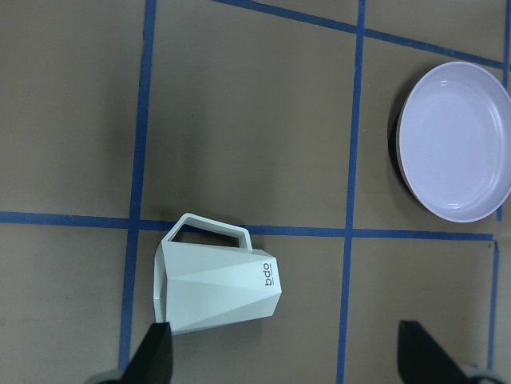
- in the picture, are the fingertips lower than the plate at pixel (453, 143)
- Yes
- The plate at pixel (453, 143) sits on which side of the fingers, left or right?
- Right
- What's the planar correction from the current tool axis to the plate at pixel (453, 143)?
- 24.2 cm right, 8.8 cm up
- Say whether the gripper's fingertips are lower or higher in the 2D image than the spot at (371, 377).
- Higher
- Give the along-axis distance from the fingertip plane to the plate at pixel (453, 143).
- 33.0 cm
